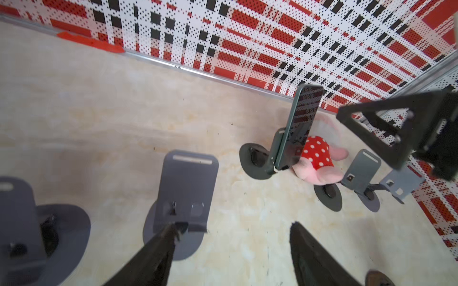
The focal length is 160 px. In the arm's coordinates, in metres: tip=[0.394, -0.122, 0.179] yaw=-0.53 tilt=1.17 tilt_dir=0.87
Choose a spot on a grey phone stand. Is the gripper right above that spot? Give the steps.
Grey phone stand: at (45, 232)
Where the gripper would land: (184, 258)
Gap right in the picture ≈ -0.153 m
Gap up in the picture ≈ 0.018 m
Picture right, in the arm's axes = (cos(yaw), sin(yaw)) = (cos(-0.53), sin(-0.53)) = (0.863, -0.506)
Picture up, in the arm's axes = (-sin(yaw), cos(yaw)) = (0.506, 0.863)
Move = gap right · picture right + gap up · picture up = -0.153 · (0.863, -0.506) + 0.018 · (0.506, 0.863) = (-0.123, 0.093) m
Target = tip + move = (0.394, -0.122) + (-0.123, 0.093) = (0.271, -0.029) m
Length of the move = √((-0.123)² + 0.093²) = 0.154 m
Lined up (within 0.02 m)? 0.154 ≥ 0.02, so no
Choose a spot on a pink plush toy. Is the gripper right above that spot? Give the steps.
Pink plush toy: at (315, 169)
Where the gripper would land: (184, 258)
Gap right in the picture ≈ 0.235 m
Gap up in the picture ≈ 0.146 m
Picture right, in the arm's axes = (cos(yaw), sin(yaw)) = (cos(-0.53), sin(-0.53)) = (0.863, -0.506)
Picture up, in the arm's axes = (-sin(yaw), cos(yaw)) = (0.506, 0.863)
Move = gap right · picture right + gap up · picture up = 0.235 · (0.863, -0.506) + 0.146 · (0.506, 0.863) = (0.277, 0.007) m
Target = tip + move = (0.394, -0.122) + (0.277, 0.007) = (0.671, -0.115) m
Length of the move = √(0.277² + 0.007²) = 0.277 m
Lined up (within 0.02 m)? 0.277 ≥ 0.02, so no
